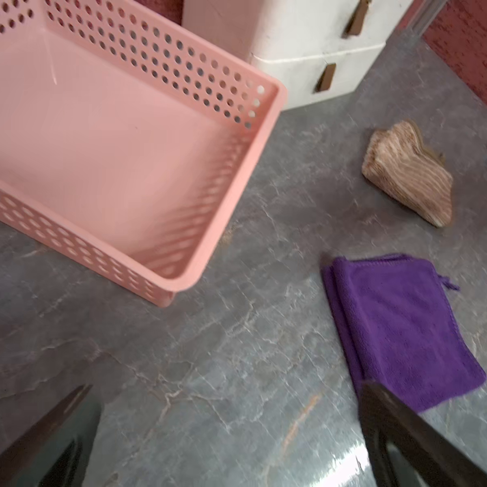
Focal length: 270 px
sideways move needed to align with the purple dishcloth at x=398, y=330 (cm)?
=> 18.2 to the right
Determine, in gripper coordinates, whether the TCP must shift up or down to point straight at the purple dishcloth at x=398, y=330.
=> down
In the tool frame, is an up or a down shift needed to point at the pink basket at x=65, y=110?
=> up
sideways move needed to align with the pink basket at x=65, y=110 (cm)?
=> 18.6 to the left
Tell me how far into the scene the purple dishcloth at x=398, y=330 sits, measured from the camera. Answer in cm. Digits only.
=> 29.4
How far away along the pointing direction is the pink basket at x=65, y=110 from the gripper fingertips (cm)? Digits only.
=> 27.7
